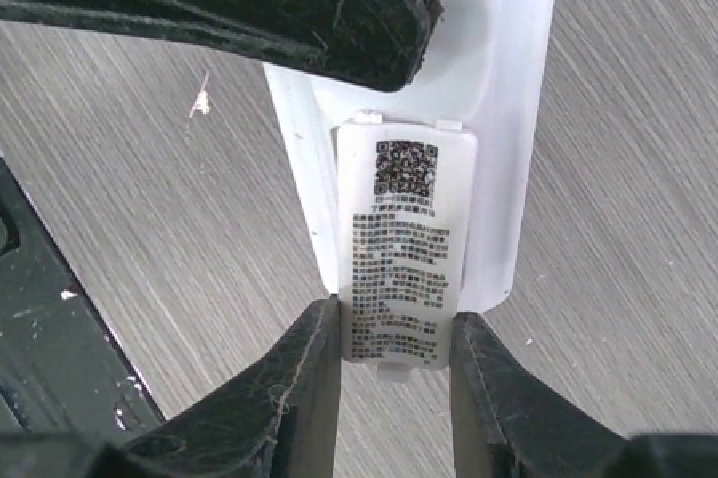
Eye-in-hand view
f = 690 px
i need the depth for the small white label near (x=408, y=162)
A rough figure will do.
5 in
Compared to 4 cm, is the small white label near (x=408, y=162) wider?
No
